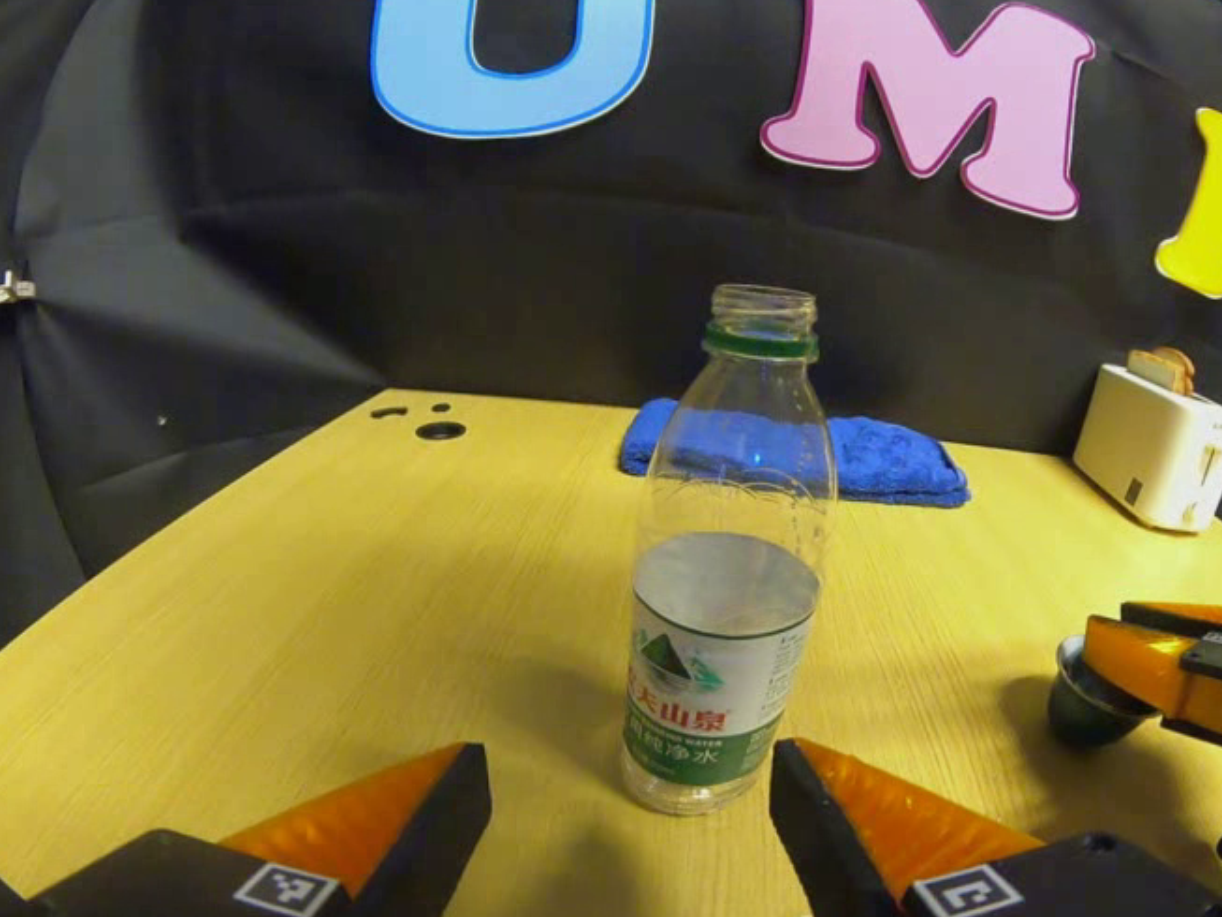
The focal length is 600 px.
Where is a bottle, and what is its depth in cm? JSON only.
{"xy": [740, 476], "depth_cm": 15.6}
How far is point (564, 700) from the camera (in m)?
0.28
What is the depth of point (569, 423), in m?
0.63
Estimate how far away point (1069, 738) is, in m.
0.24
